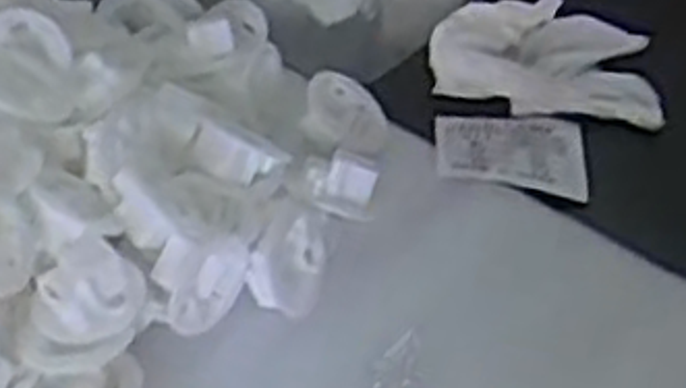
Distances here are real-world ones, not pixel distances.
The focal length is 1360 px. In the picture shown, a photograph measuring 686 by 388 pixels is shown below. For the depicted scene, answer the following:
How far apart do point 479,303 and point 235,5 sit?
15.3cm

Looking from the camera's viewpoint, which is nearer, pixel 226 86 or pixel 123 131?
pixel 123 131

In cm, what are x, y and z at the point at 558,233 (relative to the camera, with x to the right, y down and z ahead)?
(7.0, 1.3, 44.7)

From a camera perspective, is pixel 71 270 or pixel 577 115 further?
pixel 577 115

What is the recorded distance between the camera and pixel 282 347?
16.05 inches

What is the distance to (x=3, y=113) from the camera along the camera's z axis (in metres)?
0.391

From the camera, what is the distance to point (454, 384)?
1.300 feet

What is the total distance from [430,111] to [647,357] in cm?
13.7

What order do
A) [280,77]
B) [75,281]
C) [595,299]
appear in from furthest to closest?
1. [280,77]
2. [595,299]
3. [75,281]

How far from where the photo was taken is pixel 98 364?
37.3cm

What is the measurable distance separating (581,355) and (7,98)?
187mm

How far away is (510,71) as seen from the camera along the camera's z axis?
19.79 inches

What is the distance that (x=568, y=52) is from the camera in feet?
1.692

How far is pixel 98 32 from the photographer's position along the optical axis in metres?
0.483

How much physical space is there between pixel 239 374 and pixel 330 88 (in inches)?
4.87

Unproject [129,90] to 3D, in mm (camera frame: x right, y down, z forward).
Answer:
(-69, -34, 437)

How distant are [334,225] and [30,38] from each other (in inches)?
4.42

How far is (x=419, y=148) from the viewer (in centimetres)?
48.0

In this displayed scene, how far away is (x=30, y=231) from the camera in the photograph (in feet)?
1.242

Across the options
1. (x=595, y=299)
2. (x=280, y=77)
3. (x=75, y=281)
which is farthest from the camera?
(x=280, y=77)

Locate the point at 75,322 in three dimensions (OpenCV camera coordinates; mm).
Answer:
(-75, 36, 378)

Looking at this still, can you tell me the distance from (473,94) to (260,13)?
0.085 metres

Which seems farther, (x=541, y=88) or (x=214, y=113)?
(x=541, y=88)
